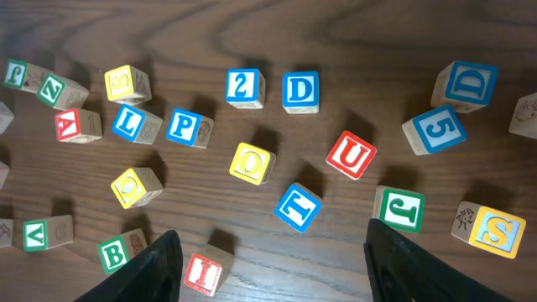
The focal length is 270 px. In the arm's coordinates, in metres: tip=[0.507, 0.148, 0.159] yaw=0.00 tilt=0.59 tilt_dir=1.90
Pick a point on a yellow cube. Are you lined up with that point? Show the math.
Yellow cube: pixel (254, 160)
Where the gripper would land: (300, 212)
Error right in the image ≈ -0.038 m
Error up in the image ≈ 0.043 m
Image right, in the arm's axes = (cos(yaw), sin(yaw)) = (cos(0.00), sin(0.00)) = (1.000, 0.000)
Image up, in the arm's axes = (-sin(yaw), cos(yaw)) = (0.000, 1.000)
Move = error right × image right + error up × image up = -0.038 × (1.000, 0.000) + 0.043 × (0.000, 1.000) = (-0.038, 0.043) m
New position = tip + move = (0.507, 0.148) + (-0.038, 0.043) = (0.469, 0.191) m
Distance to move = √((-0.038)² + 0.043²) = 0.057 m
Lined up (within 0.02 m)? 0.057 ≥ 0.02, so no
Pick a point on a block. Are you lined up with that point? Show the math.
Block: pixel (487, 227)
Where the gripper would land: (300, 212)
Error right in the image ≈ 0.136 m
Error up in the image ≈ -0.007 m
Image right, in the arm's axes = (cos(yaw), sin(yaw)) = (cos(0.00), sin(0.00)) = (1.000, 0.000)
Image up, in the arm's axes = (-sin(yaw), cos(yaw)) = (0.000, 1.000)
Move = error right × image right + error up × image up = 0.136 × (1.000, 0.000) + (-0.007) × (0.000, 1.000) = (0.136, -0.007) m
New position = tip + move = (0.507, 0.148) + (0.136, -0.007) = (0.643, 0.141) m
Distance to move = √(0.136² + (-0.007)²) = 0.136 m
Lined up (within 0.02 m)? 0.136 ≥ 0.02, so no
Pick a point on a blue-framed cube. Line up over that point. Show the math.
Blue-framed cube: pixel (300, 80)
Where the gripper would land: (300, 212)
Error right in the image ≈ 0.002 m
Error up in the image ≈ 0.110 m
Image right, in the arm's axes = (cos(yaw), sin(yaw)) = (cos(0.00), sin(0.00)) = (1.000, 0.000)
Image up, in the arm's axes = (-sin(yaw), cos(yaw)) = (0.000, 1.000)
Move = error right × image right + error up × image up = 0.002 × (1.000, 0.000) + 0.110 × (0.000, 1.000) = (0.002, 0.110) m
New position = tip + move = (0.507, 0.148) + (0.002, 0.110) = (0.509, 0.258) m
Distance to move = √(0.002² + 0.110²) = 0.110 m
Lined up already (within 0.02 m)? 0.110 ≥ 0.02, so no
